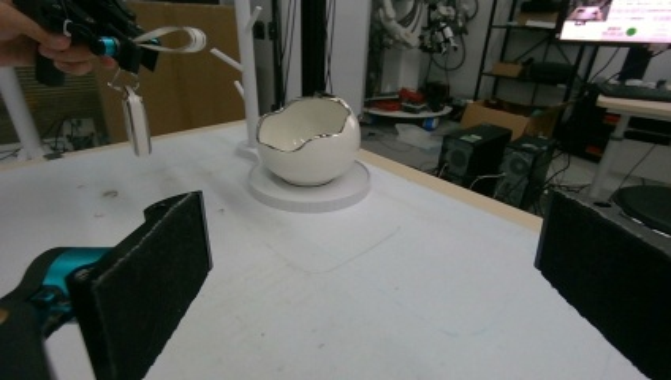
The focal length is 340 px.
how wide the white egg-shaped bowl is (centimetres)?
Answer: Around 13.2 cm
